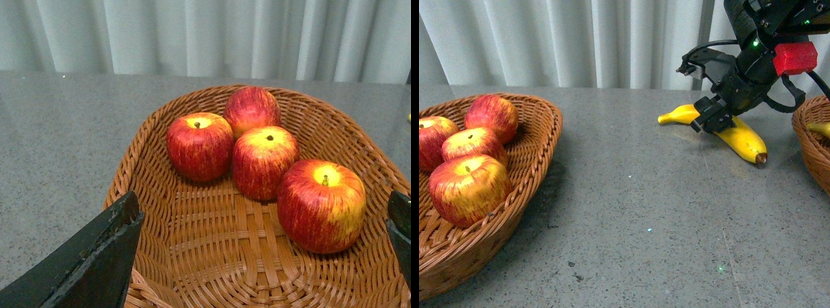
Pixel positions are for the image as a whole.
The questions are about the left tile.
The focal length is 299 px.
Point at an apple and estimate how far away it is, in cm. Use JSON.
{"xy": [321, 205], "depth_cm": 21.3}
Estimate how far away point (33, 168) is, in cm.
35.8
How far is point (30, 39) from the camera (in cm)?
67.0
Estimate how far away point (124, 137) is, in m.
0.424
